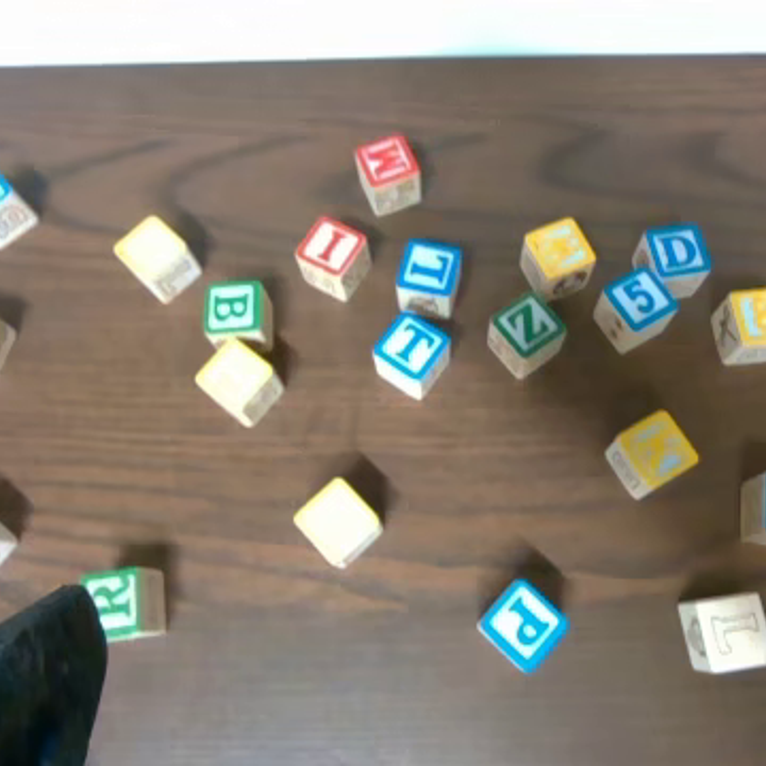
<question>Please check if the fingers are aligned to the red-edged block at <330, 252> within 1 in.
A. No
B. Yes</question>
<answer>A.</answer>
